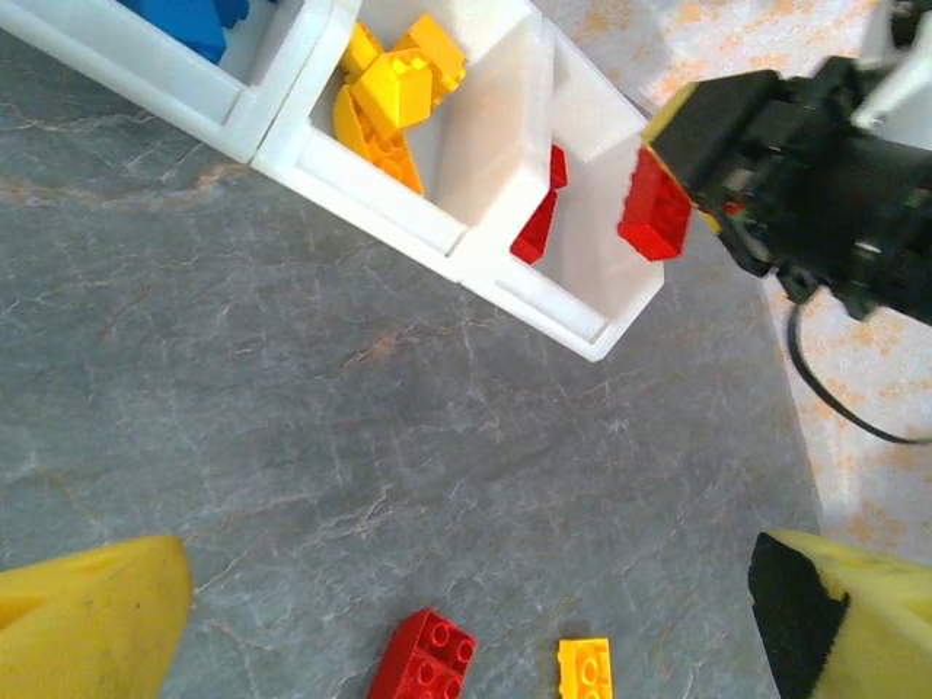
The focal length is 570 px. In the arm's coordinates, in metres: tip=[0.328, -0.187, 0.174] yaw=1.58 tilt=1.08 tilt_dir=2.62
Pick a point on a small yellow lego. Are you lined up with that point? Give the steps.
Small yellow lego: pixel (584, 658)
Where the gripper would land if it went straight down: (162, 585)
Error right in the image: about 0.220 m
Error up in the image: about -0.034 m
Image right, in the arm's axes = (cos(yaw), sin(yaw)) = (cos(1.58), sin(1.58)) = (-0.009, 1.000)
Image up, in the arm's axes = (-sin(yaw), cos(yaw)) = (-1.000, -0.009)
Move = error right * image right + error up * image up = 0.220 * (-0.009, 1.000) + (-0.034) * (-1.000, -0.009) = (0.032, 0.220) m
Target = tip + move = (0.328, -0.187) + (0.032, 0.220) = (0.360, 0.033) m
Distance to move = sqrt(0.032^2 + 0.220^2) = 0.222 m
Lined up (within 0.02 m)? 0.222 >= 0.02, so no
